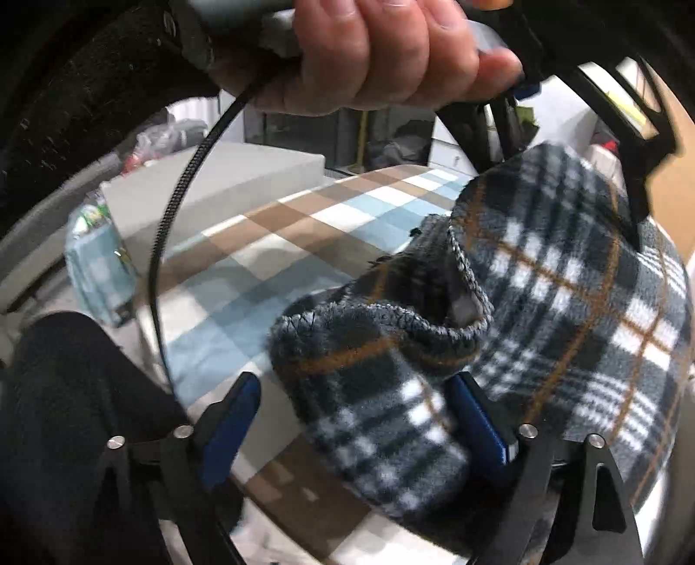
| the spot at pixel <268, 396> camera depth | 17.1 centimeters |
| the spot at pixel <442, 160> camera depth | 122.0 centimeters |
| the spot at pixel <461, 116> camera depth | 13.1 centimeters |
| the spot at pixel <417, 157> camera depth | 137.2 centimeters |
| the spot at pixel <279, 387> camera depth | 17.7 centimeters |
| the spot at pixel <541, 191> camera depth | 10.0 centimeters |
